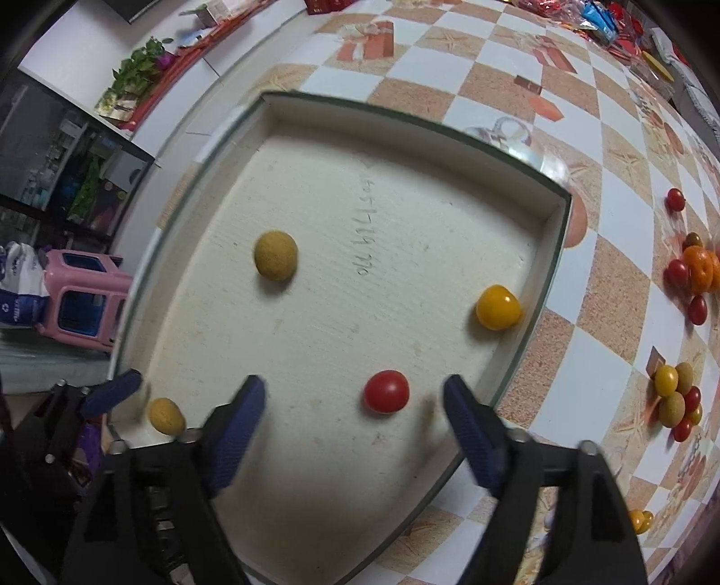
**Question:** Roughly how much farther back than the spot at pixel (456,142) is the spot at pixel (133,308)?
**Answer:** roughly 0.026 m

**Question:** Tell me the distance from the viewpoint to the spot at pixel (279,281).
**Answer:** roughly 0.156 m

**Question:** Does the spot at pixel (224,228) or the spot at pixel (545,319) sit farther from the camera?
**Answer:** the spot at pixel (224,228)

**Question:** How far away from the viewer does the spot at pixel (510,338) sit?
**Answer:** roughly 0.114 m

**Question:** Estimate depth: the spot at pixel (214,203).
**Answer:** roughly 0.171 m

